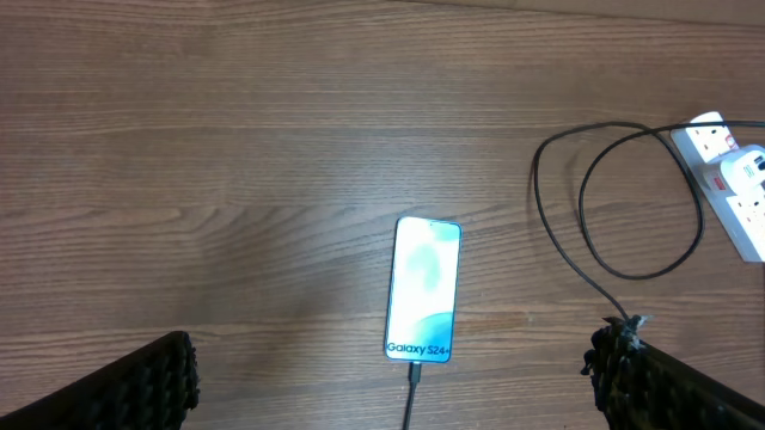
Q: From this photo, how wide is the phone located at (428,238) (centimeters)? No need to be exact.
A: 8cm
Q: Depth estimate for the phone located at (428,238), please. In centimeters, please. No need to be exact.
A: 45cm
